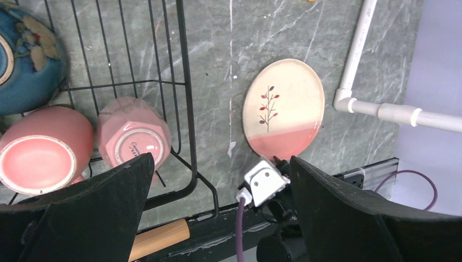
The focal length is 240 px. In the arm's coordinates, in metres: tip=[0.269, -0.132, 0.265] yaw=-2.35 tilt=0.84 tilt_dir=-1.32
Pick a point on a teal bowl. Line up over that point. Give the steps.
Teal bowl: pixel (32, 57)
Where the gripper would land: (166, 127)
Offset right in the picture ≈ -0.118 m
Offset up in the picture ≈ 0.071 m
Picture right, in the arm's axes = (cos(yaw), sin(yaw)) = (cos(-2.35), sin(-2.35)) = (-0.703, -0.711)
Picture up, in the arm's axes = (-sin(yaw), cos(yaw)) = (0.711, -0.703)
Move = offset right × picture right + offset up × picture up = -0.118 × (-0.703, -0.711) + 0.071 × (0.711, -0.703) = (0.133, 0.034) m
Goal = tip + move = (0.269, -0.132) + (0.133, 0.034) = (0.402, -0.098) m
Distance to move = √(0.133² + 0.034²) = 0.137 m
Lined up before moving (within 0.02 m)? 0.137 ≥ 0.02, so no
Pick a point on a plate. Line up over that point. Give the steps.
Plate: pixel (283, 110)
Where the gripper would land: (166, 127)
Offset right in the picture ≈ 0.264 m
Offset up in the picture ≈ -0.003 m
Picture right, in the arm's axes = (cos(yaw), sin(yaw)) = (cos(-2.35), sin(-2.35)) = (-0.703, -0.711)
Picture up, in the arm's axes = (-sin(yaw), cos(yaw)) = (0.711, -0.703)
Move = offset right × picture right + offset up × picture up = 0.264 × (-0.703, -0.711) + (-0.003) × (0.711, -0.703) = (-0.188, -0.186) m
Goal = tip + move = (0.269, -0.132) + (-0.188, -0.186) = (0.081, -0.318) m
Distance to move = √((-0.188)² + (-0.186)²) = 0.264 m
Lined up before moving (within 0.02 m)? 0.264 ≥ 0.02, so no
